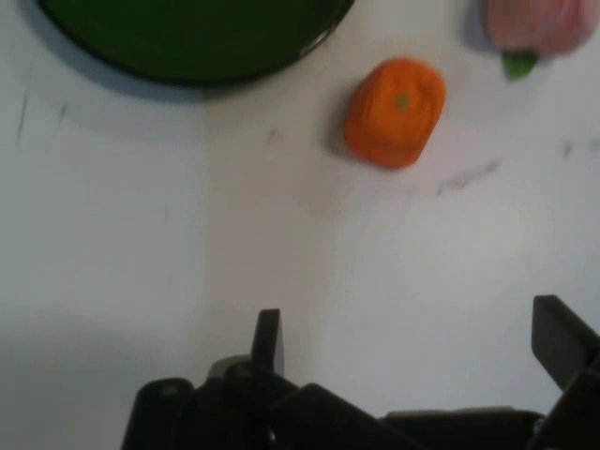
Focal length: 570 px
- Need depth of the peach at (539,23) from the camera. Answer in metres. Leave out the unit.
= 0.353
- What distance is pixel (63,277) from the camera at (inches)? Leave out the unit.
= 13.7
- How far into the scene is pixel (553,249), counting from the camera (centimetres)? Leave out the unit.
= 38.2
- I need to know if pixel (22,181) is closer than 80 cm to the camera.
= Yes
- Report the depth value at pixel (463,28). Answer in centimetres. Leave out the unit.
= 39.2
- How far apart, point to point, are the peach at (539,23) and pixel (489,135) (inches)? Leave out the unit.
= 2.9
